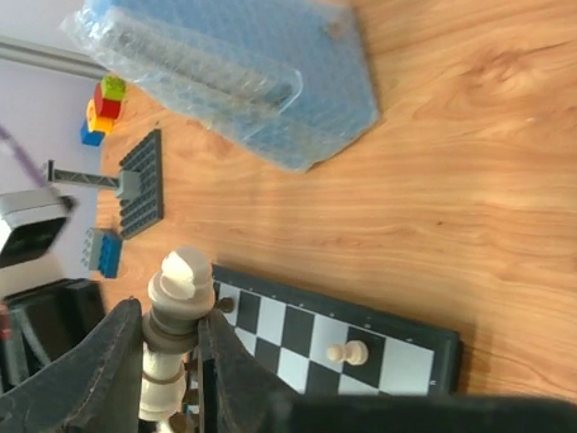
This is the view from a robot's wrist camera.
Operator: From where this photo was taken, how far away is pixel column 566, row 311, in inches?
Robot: Around 12.1 inches.
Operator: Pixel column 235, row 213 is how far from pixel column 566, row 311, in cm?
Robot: Just about 33.3 centimetres.
